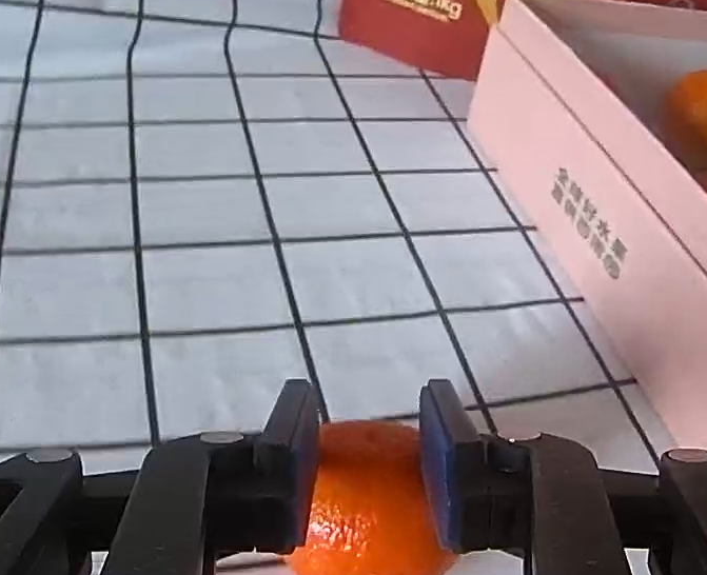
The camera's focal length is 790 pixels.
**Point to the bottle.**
can't see any bottle

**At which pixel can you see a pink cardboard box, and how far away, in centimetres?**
(655, 277), 23 centimetres

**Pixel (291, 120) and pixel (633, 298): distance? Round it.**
16 centimetres

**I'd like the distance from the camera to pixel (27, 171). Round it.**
28 centimetres

